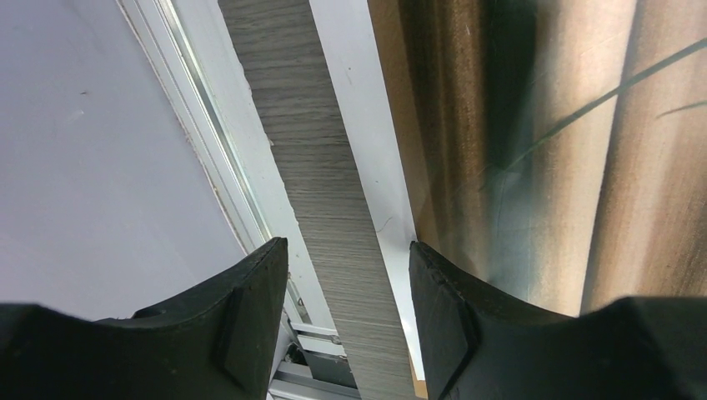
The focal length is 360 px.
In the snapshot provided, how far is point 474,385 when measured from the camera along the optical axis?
0.071 m

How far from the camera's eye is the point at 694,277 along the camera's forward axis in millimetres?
131

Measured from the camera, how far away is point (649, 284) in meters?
0.138

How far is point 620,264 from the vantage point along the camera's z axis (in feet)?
0.446

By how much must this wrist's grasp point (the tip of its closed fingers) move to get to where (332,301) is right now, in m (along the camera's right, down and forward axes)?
(-0.010, 0.040, 0.060)

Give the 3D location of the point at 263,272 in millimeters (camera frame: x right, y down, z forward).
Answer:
(-27, 22, 110)

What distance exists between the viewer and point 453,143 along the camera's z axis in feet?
0.406

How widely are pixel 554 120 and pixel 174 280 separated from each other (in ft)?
0.729

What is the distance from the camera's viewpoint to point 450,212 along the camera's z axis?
14.2cm

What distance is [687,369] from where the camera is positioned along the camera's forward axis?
31 millimetres

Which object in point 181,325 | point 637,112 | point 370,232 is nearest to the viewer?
point 181,325

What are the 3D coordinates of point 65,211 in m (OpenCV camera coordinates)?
(-0.132, 0.004, 0.163)

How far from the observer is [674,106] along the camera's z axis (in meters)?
0.098

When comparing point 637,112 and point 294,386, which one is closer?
point 637,112

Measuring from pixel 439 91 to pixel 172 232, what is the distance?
0.185m

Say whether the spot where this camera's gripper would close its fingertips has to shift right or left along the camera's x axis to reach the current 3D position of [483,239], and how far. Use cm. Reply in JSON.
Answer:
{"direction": "right", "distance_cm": 5.5}

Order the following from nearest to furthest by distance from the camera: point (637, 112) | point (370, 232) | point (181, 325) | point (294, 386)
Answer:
1. point (181, 325)
2. point (637, 112)
3. point (370, 232)
4. point (294, 386)

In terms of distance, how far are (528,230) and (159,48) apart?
0.641ft

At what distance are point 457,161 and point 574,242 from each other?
56mm

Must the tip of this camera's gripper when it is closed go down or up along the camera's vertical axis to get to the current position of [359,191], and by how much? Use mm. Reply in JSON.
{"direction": "up", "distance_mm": 22}

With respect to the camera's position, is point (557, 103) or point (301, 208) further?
point (301, 208)

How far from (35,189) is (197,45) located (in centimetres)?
9.2

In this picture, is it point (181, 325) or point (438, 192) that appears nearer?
point (181, 325)

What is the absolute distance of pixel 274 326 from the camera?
12.8cm

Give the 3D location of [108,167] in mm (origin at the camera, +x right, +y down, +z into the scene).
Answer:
(-124, -18, 181)

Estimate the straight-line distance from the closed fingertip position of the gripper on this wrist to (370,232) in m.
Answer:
0.018

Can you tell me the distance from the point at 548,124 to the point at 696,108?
0.036 metres
